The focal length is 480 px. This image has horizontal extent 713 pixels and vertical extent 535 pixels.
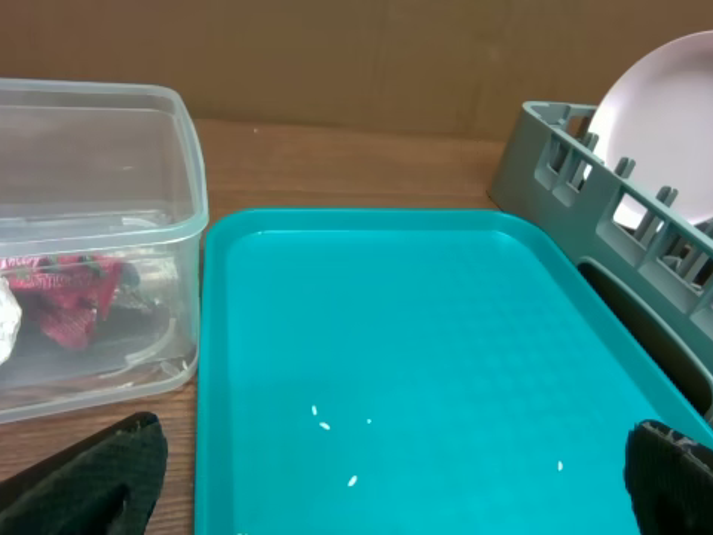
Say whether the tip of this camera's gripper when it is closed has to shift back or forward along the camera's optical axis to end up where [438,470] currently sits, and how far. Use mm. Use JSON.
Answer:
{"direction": "forward", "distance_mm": 159}

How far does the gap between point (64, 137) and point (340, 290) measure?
214mm

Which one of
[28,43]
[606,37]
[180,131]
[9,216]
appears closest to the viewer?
[180,131]

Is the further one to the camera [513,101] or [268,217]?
[513,101]

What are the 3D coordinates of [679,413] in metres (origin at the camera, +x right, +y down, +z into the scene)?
(0.212, 0.096, 0.296)

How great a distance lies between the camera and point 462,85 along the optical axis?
1.951 ft

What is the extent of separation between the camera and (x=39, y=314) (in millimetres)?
237

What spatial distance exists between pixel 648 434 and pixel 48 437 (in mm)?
267

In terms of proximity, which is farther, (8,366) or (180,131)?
(180,131)

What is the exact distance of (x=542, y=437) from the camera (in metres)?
0.277

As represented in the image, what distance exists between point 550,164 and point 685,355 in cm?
20.8

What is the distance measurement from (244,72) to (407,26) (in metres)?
0.190

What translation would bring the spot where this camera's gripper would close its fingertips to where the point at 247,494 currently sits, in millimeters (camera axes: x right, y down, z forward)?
(-59, 74, 139)

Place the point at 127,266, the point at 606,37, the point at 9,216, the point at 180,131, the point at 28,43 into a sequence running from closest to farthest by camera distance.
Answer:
the point at 127,266 → the point at 180,131 → the point at 9,216 → the point at 28,43 → the point at 606,37

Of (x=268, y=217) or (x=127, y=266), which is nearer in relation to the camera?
(x=127, y=266)

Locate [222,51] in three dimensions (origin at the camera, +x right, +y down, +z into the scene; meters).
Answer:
(-0.142, -0.231, 0.528)

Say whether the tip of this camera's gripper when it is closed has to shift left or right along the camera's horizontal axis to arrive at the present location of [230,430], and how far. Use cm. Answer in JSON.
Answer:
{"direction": "left", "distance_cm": 7.3}

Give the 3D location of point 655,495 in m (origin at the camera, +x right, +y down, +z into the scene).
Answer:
(0.053, 0.041, 0.081)

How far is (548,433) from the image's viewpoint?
0.922 ft

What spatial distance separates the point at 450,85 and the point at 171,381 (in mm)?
483

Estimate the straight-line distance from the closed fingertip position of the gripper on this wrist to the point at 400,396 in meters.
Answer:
0.201

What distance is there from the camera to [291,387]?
0.285 meters

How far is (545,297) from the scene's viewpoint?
0.386 m

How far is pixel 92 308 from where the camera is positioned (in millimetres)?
241

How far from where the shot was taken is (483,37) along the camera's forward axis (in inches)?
22.14

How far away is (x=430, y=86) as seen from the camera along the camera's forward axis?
58.9cm

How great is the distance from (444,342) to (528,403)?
2.65 inches
